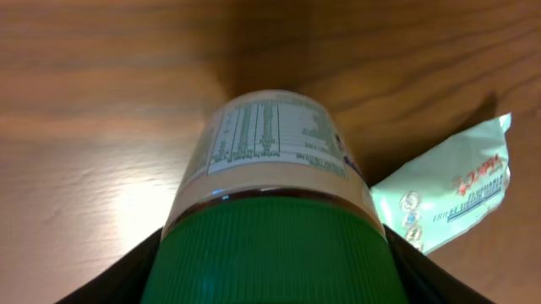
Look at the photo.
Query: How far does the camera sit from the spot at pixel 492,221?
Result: ~9.8 inches
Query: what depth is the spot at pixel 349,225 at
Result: ~2.6 inches
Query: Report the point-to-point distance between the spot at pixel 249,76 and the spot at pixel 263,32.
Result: ~1.1 inches
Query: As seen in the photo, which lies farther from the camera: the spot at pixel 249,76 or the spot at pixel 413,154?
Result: the spot at pixel 413,154
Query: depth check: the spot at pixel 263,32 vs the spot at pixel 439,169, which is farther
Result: the spot at pixel 439,169
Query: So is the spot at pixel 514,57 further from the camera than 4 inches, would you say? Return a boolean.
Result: true
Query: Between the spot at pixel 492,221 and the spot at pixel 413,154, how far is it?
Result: ~4.6 inches
